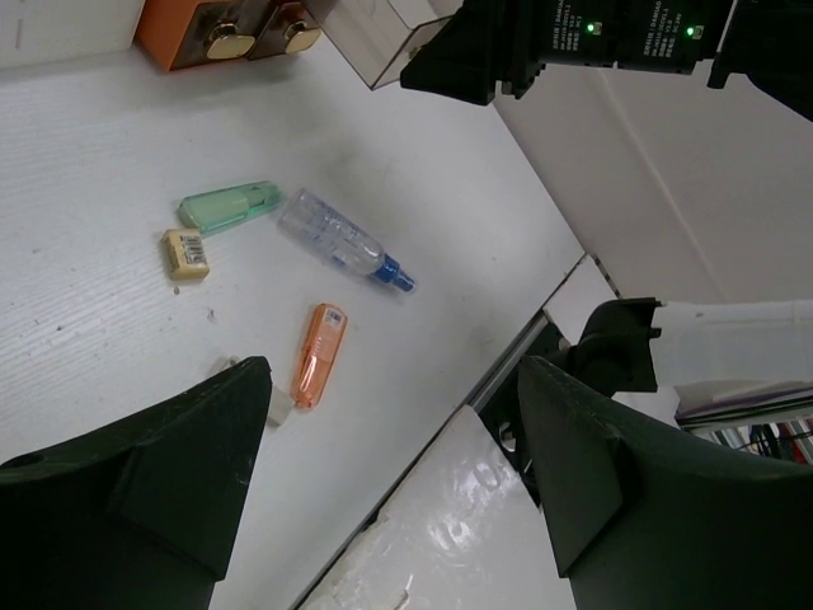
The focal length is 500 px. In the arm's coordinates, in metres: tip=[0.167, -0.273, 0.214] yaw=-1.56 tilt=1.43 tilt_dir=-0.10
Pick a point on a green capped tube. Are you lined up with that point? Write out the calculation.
Green capped tube: at (230, 207)
Spot straight below the gripper: (180, 474)
Gap right in the picture ~ -0.008 m (as if seen from straight overhead; perspective puts the point's pixel right of the landing spot)
Gap up in the picture ~ 0.186 m
Picture right, in the arm's axes = (cos(yaw), sin(yaw)) = (cos(-1.56), sin(-1.56)) = (0.011, -1.000)
Picture up, in the arm's axes = (-sin(yaw), cos(yaw)) = (1.000, 0.011)
Move = gap right * picture right + gap up * picture up = -0.008 * (0.011, -1.000) + 0.186 * (1.000, 0.011) = (0.186, 0.010) m
Goal = tip + move = (0.167, -0.273) + (0.186, 0.010) = (0.353, -0.263) m
Length of the move = sqrt(0.186**2 + 0.010**2) = 0.186 m
Lined up (within 0.02 m)? 0.186 >= 0.02, so no
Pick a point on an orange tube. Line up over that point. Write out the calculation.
Orange tube: at (319, 355)
Spot straight below the gripper: (180, 474)
Gap right in the picture ~ 0.078 m
Gap up in the picture ~ 0.093 m
Picture right, in the arm's axes = (cos(yaw), sin(yaw)) = (cos(-1.56), sin(-1.56)) = (0.011, -1.000)
Picture up, in the arm's axes = (-sin(yaw), cos(yaw)) = (1.000, 0.011)
Move = gap right * picture right + gap up * picture up = 0.078 * (0.011, -1.000) + 0.093 * (1.000, 0.011) = (0.094, -0.077) m
Goal = tip + move = (0.167, -0.273) + (0.094, -0.077) = (0.261, -0.350) m
Length of the move = sqrt(0.094**2 + (-0.077)**2) = 0.122 m
Lined up before the move (within 0.02 m)? 0.122 >= 0.02, so no
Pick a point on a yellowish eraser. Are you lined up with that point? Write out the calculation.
Yellowish eraser: at (186, 252)
Spot straight below the gripper: (180, 474)
Gap right in the picture ~ -0.030 m
Gap up in the picture ~ 0.136 m
Picture right, in the arm's axes = (cos(yaw), sin(yaw)) = (cos(-1.56), sin(-1.56)) = (0.011, -1.000)
Picture up, in the arm's axes = (-sin(yaw), cos(yaw)) = (1.000, 0.011)
Move = gap right * picture right + gap up * picture up = -0.030 * (0.011, -1.000) + 0.136 * (1.000, 0.011) = (0.136, 0.031) m
Goal = tip + move = (0.167, -0.273) + (0.136, 0.031) = (0.303, -0.242) m
Length of the move = sqrt(0.136**2 + 0.031**2) = 0.139 m
Lined up (within 0.02 m)? 0.139 >= 0.02, so no
